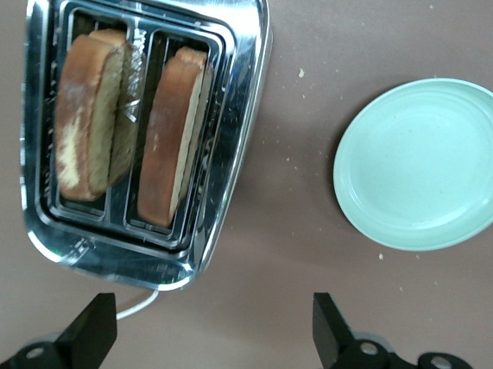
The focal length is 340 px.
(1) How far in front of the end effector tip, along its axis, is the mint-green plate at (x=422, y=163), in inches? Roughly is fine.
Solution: 9 in.
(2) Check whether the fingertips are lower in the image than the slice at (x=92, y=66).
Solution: Yes.
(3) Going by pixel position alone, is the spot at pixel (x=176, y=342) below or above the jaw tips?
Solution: Below.
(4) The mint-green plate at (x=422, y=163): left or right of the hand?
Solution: Right.
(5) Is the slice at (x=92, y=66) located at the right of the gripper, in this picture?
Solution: No.
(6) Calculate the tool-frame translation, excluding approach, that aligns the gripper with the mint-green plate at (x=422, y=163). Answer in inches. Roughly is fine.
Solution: 9 in to the right and 2 in up.
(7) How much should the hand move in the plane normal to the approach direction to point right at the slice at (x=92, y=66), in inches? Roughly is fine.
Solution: 3 in to the left and 5 in up.
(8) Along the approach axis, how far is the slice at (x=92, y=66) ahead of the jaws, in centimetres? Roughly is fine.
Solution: 2 cm.
